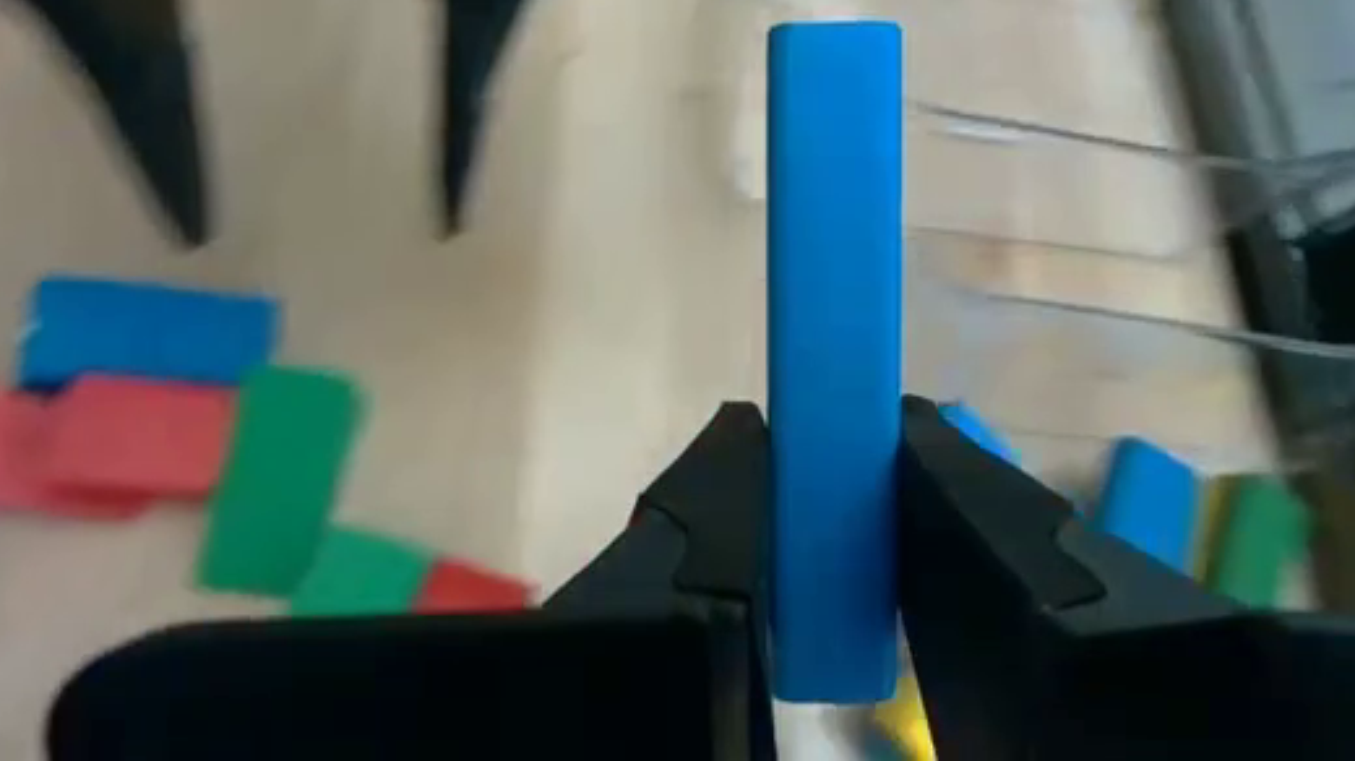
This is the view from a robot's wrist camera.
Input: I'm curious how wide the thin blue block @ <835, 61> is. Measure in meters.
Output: About 0.014 m.
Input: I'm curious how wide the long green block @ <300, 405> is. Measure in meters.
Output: About 0.030 m.
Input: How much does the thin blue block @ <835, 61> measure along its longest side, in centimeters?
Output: About 7.0 cm.
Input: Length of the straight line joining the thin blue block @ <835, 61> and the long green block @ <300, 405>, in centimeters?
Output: About 21.3 cm.
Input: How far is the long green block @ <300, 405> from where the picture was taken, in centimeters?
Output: About 24.1 cm.
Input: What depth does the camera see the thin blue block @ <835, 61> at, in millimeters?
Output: About 88 mm.
